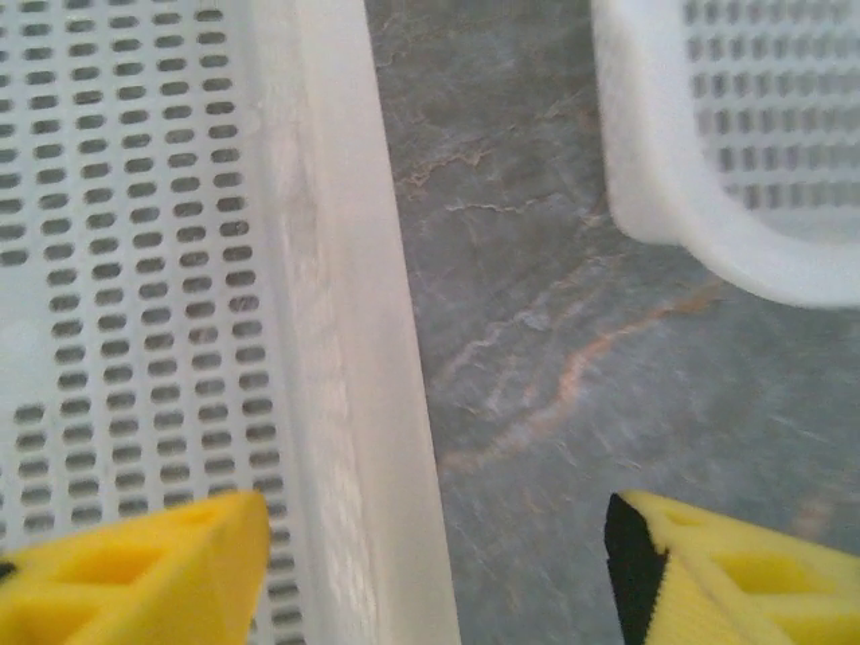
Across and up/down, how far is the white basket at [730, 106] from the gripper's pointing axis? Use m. right by 0.121 metres, up by 0.059 metres
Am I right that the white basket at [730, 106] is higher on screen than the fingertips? yes
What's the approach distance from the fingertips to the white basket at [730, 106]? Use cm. approximately 16.2 centimetres
